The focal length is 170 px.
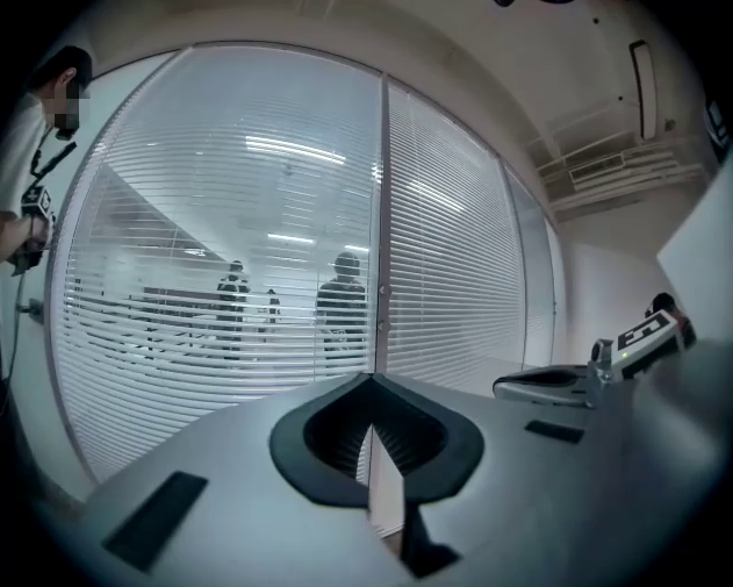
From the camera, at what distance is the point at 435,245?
55.7 centimetres

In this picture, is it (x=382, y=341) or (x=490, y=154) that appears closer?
(x=382, y=341)

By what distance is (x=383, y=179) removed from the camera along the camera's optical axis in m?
0.490

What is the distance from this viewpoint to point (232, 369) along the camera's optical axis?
316mm

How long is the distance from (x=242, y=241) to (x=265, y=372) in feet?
0.989

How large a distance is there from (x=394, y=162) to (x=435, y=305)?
506 mm

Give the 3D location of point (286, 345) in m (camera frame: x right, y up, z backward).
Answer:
(-0.182, -0.119, -0.371)

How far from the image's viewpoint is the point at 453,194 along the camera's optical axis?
2.066 feet

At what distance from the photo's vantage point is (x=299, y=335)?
1.262 feet

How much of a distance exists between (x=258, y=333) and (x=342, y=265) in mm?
253

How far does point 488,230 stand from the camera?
71.1 centimetres

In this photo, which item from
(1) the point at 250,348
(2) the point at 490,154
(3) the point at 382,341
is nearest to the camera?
(1) the point at 250,348

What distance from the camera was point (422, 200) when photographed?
21.77 inches

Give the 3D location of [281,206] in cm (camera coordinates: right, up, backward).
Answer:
(-20.7, 21.3, -37.8)

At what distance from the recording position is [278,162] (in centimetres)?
37.2

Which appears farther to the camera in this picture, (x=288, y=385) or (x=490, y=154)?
(x=490, y=154)

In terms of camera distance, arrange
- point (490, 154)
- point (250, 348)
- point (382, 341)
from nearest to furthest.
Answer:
1. point (250, 348)
2. point (382, 341)
3. point (490, 154)

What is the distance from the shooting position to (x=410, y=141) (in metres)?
0.559

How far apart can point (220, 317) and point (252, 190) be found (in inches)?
12.21

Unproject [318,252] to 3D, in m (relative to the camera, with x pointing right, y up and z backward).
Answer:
(-0.116, 0.099, -0.414)

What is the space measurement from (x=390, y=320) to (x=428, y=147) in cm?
74.2

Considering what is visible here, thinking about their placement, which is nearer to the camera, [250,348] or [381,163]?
[250,348]

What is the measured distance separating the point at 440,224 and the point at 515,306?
2.137ft
